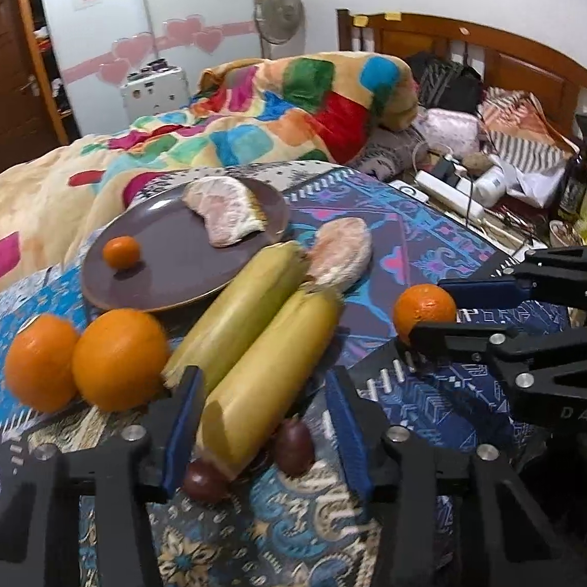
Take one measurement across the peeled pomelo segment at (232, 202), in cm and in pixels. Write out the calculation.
Real size ≈ 4.8 cm
Endpoints: (204, 220), (250, 191)
Size in the image = sqrt((250 - 204)^2 + (220 - 191)^2) = 54 px
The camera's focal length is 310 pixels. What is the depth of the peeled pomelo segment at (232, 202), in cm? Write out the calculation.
Distance = focal length * real size / size in the image = 310 * 4.8 / 54 = 27.6 cm
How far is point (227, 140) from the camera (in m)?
0.57
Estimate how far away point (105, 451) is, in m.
0.07
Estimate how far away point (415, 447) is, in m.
0.07
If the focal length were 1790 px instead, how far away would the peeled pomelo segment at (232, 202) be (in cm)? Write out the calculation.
Distance = focal length * real size / size in the image = 1790 * 4.8 / 54 = 159.1 cm
